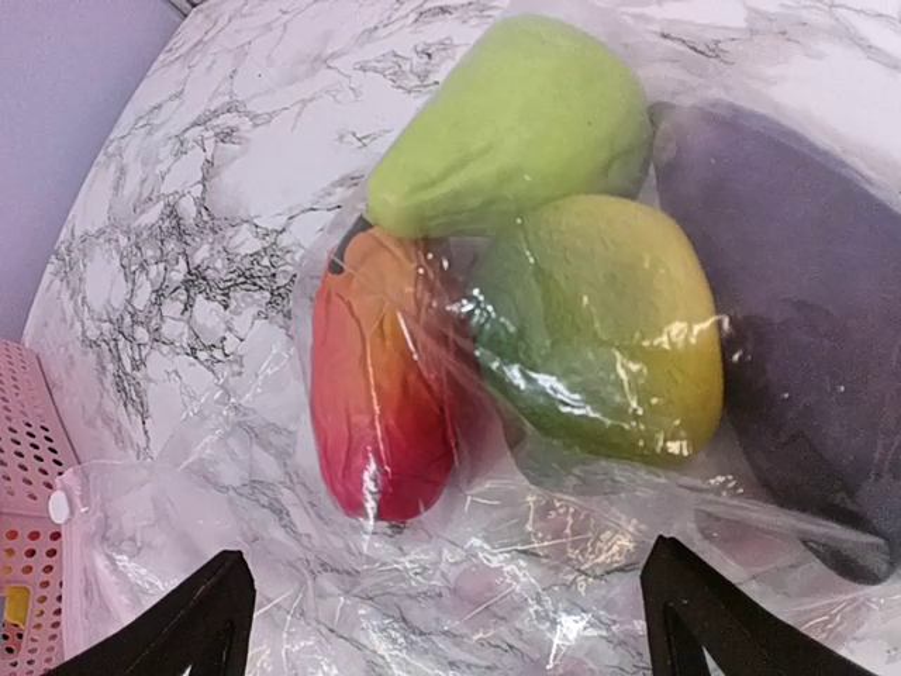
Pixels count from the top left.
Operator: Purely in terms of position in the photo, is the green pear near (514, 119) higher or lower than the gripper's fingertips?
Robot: In the photo, the green pear near (514, 119) appears higher than the gripper's fingertips.
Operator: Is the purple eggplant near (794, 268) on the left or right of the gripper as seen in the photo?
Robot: Right, as far as I can tell.
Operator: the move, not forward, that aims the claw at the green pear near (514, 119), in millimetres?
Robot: The move is 17 mm to the right and 86 mm up.
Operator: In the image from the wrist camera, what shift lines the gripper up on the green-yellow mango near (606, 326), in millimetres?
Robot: It needs 29 mm to the right and 50 mm up.
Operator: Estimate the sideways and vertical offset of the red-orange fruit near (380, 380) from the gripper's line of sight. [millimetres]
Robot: Translate 18 mm to the left and 18 mm up.
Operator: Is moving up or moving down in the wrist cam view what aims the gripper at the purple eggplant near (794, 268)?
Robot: Up, as the camera sees it.
